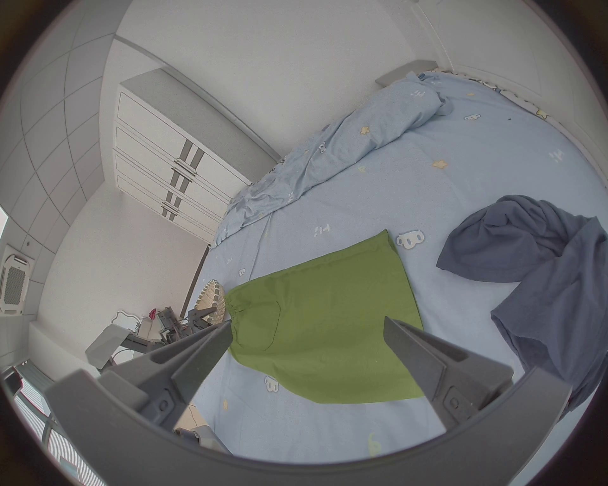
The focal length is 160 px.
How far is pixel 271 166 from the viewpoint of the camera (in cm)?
154.6

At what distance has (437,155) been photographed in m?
0.289

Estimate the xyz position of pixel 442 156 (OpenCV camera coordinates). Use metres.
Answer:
(0.322, -0.202, 0.278)

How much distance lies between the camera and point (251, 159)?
1.378 m

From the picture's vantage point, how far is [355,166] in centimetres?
48.9

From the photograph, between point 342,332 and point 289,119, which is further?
point 289,119

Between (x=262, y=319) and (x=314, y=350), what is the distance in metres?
0.186

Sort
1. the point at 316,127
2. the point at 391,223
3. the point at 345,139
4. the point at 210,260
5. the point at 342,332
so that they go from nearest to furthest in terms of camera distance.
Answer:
the point at 342,332
the point at 391,223
the point at 345,139
the point at 210,260
the point at 316,127

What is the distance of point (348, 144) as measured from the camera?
489 mm

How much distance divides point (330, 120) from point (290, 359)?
63.62 inches

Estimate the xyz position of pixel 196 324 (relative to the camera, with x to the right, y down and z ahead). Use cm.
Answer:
(-32.6, 24.8, 41.7)

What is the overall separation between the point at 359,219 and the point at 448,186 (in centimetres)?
20.7

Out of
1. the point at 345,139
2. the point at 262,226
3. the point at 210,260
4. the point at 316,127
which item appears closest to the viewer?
the point at 345,139

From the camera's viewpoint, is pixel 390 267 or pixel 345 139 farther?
pixel 345 139

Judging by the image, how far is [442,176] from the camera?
0.264 m

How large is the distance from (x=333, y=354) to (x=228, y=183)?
1503mm

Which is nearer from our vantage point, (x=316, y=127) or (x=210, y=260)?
(x=210, y=260)

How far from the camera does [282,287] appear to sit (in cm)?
40.5

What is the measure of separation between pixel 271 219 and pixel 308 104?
1.157 meters

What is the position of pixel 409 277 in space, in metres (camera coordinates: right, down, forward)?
(0.174, 0.055, 0.237)

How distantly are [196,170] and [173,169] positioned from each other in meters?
0.270

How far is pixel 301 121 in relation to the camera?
1.265m

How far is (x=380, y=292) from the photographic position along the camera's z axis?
0.253 m
